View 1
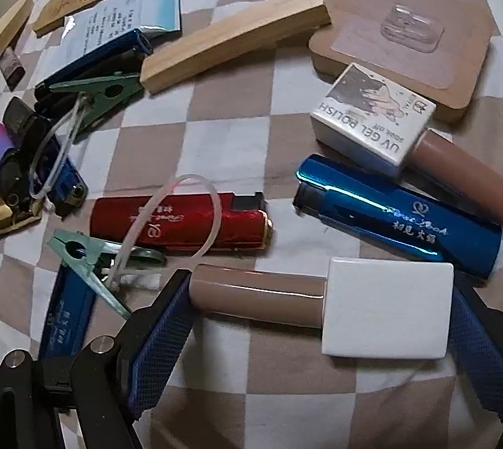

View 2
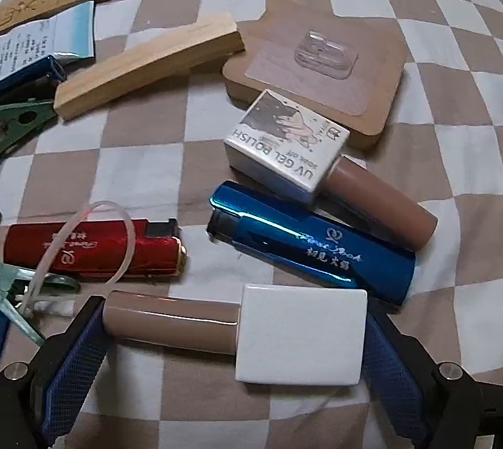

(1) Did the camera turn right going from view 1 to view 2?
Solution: yes
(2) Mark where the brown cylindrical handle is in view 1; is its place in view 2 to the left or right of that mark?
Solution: left
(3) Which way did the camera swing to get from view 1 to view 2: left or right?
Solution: right
